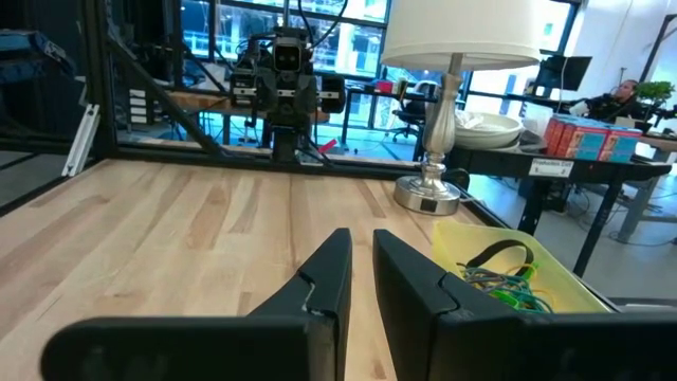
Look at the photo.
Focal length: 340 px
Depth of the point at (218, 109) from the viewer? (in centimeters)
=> 164.9cm.
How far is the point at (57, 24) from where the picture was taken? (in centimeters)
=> 237.1cm.
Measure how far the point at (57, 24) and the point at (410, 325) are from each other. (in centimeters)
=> 323.8cm.
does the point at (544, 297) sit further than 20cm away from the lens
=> Yes.
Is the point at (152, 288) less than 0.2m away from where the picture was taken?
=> No.
